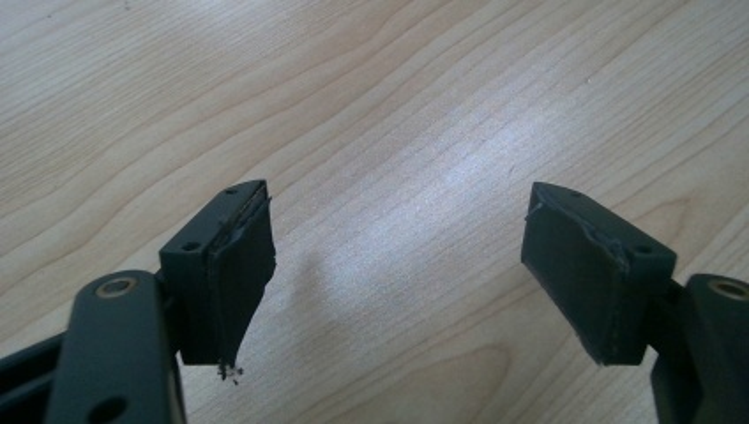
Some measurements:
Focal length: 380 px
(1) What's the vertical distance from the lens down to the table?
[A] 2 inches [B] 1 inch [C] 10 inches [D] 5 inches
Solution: D
